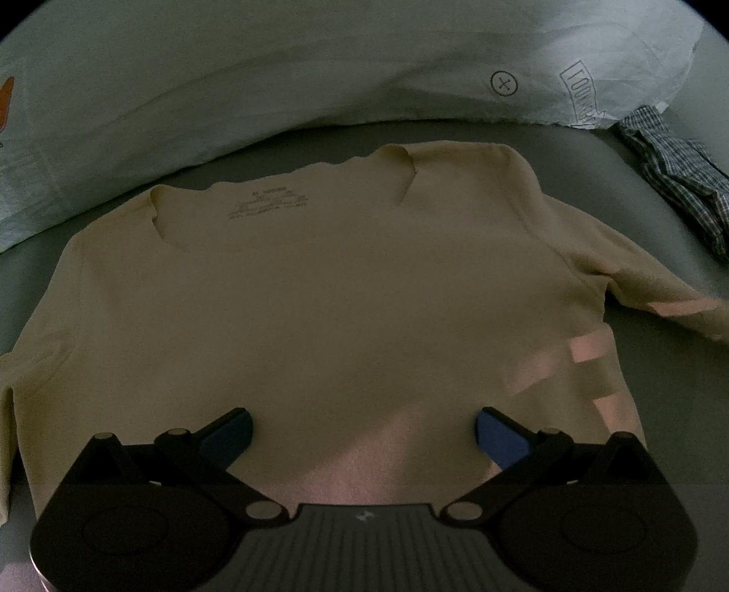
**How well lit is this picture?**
It is rather dim overall, with a few brighter patches of light falling on parts of the scene.

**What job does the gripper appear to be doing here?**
It seems to be getting ready to handle or fold a shirt that is laid out flat.

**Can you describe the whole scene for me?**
A tan or cream long-sleeved top lies spread out on a dark grey surface, with its neckline facing away from the camera. Behind it is a large pale sheet or bag-like item with some printed marks, and a dark checked cloth sits at the right. The two fingers of a black gripper reach in from the bottom edge.

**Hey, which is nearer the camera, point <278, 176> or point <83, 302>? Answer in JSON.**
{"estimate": "point <83, 302>"}

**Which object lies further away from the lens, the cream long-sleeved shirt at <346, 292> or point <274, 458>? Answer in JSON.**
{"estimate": "cream long-sleeved shirt at <346, 292>"}

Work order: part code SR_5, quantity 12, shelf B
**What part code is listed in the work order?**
SR_5

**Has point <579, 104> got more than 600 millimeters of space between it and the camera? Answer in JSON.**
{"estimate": false}

